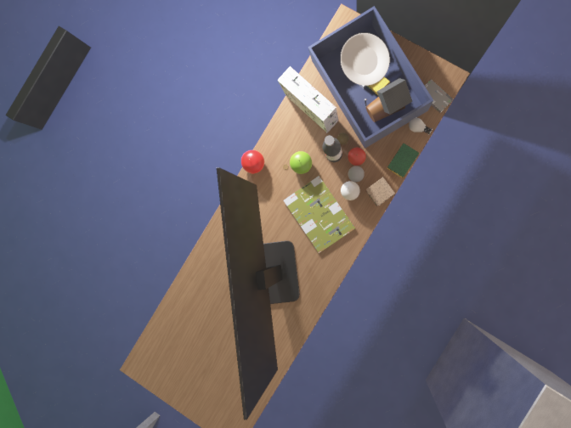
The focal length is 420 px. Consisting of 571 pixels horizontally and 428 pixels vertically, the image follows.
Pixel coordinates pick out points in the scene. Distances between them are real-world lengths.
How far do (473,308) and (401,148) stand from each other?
49.46 inches

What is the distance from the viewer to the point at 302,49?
2.492m

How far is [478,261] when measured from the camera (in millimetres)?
2260

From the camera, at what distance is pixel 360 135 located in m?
1.413

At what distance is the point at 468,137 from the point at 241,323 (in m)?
1.802

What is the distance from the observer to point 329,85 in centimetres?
147.0

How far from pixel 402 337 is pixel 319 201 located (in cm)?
119.8

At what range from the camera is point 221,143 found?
8.377ft

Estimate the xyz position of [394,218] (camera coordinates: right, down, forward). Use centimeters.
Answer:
(61.5, 2.6, 235.2)

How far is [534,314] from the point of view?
2.195 metres

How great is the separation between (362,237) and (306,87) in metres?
0.552

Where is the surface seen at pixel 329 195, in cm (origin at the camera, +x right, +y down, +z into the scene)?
(15.8, -6.6, 151.6)

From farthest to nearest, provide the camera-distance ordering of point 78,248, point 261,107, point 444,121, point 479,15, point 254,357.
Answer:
point 78,248
point 261,107
point 444,121
point 479,15
point 254,357

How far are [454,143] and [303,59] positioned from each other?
0.995 metres

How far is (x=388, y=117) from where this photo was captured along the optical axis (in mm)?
1499

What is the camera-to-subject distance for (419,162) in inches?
92.20

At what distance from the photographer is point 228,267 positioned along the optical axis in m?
1.052

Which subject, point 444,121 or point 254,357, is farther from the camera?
point 444,121

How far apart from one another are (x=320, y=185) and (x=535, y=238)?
1.429 meters

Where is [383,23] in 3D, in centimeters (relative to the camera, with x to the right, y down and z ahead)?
(32.9, -63.9, 140.2)

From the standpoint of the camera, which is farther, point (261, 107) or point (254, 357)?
point (261, 107)

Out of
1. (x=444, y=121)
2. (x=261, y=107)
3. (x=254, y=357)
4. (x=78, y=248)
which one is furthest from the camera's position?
(x=78, y=248)
